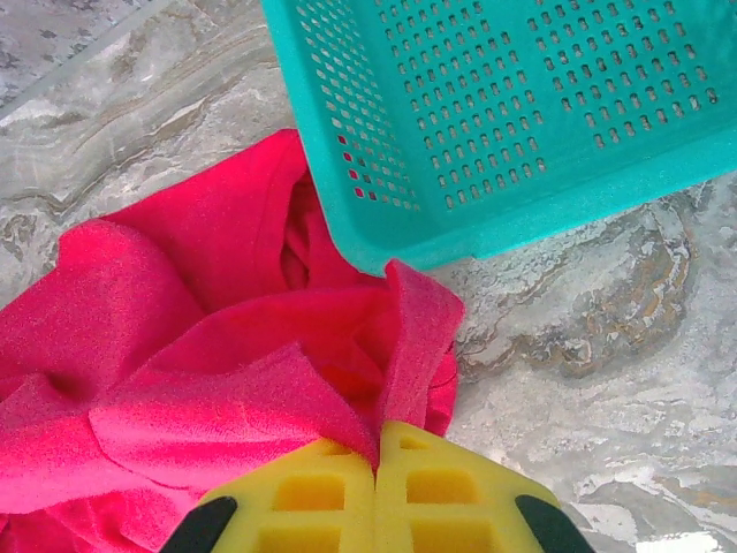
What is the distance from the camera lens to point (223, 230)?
348 millimetres

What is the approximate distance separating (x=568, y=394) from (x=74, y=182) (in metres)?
0.475

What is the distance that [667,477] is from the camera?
25.6 cm

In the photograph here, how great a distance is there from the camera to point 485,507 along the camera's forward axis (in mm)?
61

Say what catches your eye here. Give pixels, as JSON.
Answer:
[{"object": "t-shirt", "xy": [207, 357]}]

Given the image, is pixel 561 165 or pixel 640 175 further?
pixel 561 165

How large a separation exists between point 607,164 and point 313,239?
0.196 meters

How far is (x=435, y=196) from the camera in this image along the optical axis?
0.310 meters

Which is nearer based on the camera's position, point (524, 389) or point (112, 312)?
point (524, 389)

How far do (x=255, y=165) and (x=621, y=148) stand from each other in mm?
251

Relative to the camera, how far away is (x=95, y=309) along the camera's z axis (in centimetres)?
34.1

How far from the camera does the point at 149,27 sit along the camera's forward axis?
1.374 ft

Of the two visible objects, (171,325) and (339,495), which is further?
(171,325)

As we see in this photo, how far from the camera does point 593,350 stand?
274 millimetres

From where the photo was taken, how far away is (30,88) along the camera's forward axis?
47.2 centimetres

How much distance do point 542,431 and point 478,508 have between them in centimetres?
24.8

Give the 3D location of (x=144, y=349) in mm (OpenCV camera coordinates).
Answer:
(-165, 53, 326)

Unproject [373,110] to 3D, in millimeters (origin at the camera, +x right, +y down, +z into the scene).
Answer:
(2, -111, 297)
